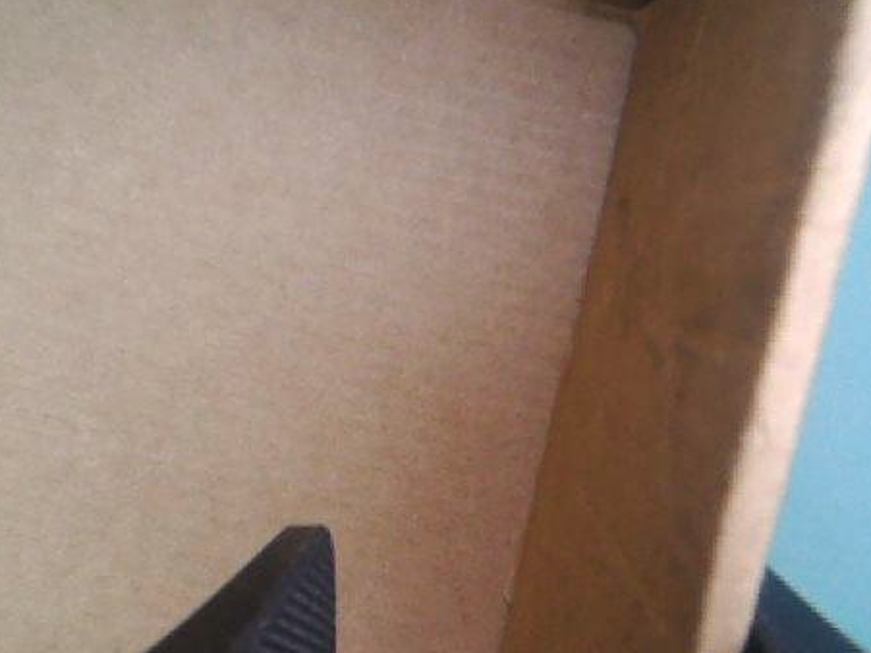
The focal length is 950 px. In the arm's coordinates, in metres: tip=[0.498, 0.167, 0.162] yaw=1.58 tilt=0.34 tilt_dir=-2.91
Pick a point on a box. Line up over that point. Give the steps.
Box: pixel (441, 263)
Going straight down, the gripper lands at: (527, 498)
Offset right in the image ≈ -0.018 m
Offset up in the image ≈ 0.045 m
Image right, in the arm's axes = (cos(yaw), sin(yaw)) = (cos(1.58), sin(1.58)) = (-0.009, 1.000)
Image up, in the arm's axes = (-sin(yaw), cos(yaw)) = (-1.000, -0.009)
Move = offset right × image right + offset up × image up = -0.018 × (-0.009, 1.000) + 0.045 × (-1.000, -0.009) = (-0.045, -0.018) m
Goal = tip + move = (0.498, 0.167) + (-0.045, -0.018) = (0.453, 0.149) m
Length of the move = √((-0.045)² + (-0.018)²) = 0.048 m
Lined up already (within 0.02 m)? 0.048 ≥ 0.02, so no
